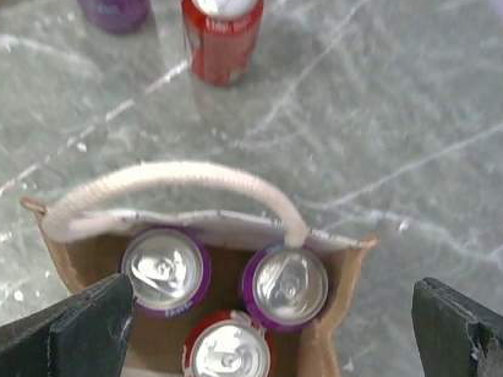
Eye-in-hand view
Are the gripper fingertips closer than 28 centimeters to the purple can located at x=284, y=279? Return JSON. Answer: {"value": true}
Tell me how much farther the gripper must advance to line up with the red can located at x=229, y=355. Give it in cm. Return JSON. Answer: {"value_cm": 5.7}
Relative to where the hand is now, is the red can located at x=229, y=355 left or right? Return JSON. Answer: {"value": "left"}
